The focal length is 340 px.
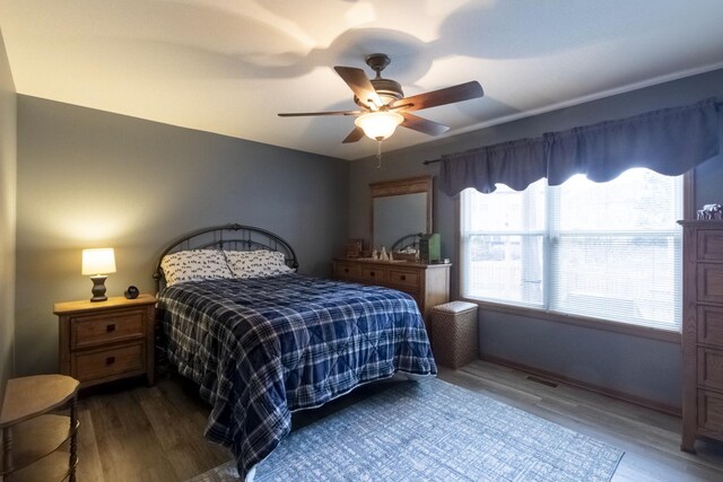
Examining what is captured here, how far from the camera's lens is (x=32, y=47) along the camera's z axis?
214 centimetres

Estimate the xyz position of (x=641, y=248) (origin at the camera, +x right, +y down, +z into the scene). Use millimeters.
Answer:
(2185, 62, 2695)

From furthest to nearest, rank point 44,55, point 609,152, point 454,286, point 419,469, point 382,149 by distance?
point 382,149 → point 454,286 → point 609,152 → point 44,55 → point 419,469

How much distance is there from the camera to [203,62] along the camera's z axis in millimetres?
2324

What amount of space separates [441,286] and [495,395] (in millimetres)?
1284

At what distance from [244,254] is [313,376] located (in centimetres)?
212

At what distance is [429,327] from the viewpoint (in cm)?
363

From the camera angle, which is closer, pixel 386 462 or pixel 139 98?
pixel 386 462

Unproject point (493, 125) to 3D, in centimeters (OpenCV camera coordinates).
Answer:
(136, -119, 357)

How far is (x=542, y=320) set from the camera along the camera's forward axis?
3215 millimetres

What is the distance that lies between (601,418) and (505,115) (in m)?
2.64

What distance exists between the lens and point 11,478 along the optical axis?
165 centimetres

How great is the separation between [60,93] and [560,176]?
4.25 metres

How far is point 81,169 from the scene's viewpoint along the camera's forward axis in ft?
10.2

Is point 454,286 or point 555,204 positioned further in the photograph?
point 454,286

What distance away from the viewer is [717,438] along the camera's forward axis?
197 cm

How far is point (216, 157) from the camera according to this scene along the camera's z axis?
155 inches

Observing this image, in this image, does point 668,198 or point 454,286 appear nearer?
point 668,198

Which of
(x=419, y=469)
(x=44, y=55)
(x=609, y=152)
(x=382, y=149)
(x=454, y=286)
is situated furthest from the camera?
(x=382, y=149)

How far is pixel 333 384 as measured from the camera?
2295mm

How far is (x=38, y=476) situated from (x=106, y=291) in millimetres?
1891

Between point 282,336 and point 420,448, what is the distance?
1.07 m

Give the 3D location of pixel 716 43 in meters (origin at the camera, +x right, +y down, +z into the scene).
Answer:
(2.14, -1.19, 2.08)
